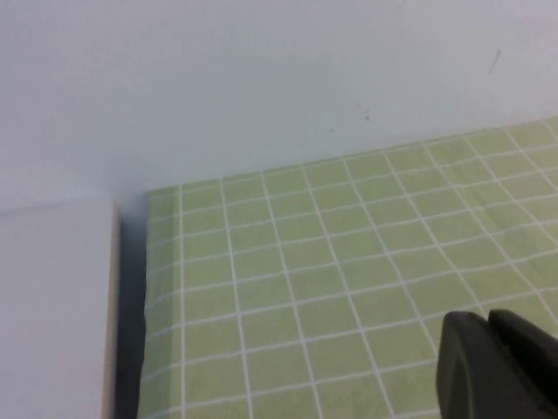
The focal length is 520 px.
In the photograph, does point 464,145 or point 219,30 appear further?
point 464,145

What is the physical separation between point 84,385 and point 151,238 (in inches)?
7.21

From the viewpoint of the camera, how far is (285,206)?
59.1 centimetres

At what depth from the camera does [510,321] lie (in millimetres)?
103

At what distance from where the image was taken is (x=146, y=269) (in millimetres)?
538

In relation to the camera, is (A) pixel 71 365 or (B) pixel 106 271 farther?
(B) pixel 106 271

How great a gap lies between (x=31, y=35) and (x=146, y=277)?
0.255m

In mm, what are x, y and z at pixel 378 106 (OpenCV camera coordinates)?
(122, -130, 626)

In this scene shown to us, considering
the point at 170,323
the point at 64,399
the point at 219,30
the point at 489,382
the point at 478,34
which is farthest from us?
the point at 478,34

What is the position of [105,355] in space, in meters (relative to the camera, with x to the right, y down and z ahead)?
(-0.145, 0.119, 0.452)

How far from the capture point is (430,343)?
42.8 cm

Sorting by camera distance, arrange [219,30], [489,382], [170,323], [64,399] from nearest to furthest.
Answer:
[489,382] < [64,399] < [170,323] < [219,30]

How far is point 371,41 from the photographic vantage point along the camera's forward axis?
1.869 feet

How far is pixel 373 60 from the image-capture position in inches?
23.04

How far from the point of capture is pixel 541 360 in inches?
3.50

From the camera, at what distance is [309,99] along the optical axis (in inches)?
23.70

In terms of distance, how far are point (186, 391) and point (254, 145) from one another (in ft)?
1.024

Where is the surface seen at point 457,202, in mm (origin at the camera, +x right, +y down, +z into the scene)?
(194, -14, 565)

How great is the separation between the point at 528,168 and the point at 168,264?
0.413m

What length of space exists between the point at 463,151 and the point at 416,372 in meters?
0.326

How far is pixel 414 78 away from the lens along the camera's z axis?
0.610 metres

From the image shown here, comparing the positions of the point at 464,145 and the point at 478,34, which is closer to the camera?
the point at 478,34

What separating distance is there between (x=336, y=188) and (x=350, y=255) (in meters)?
0.113
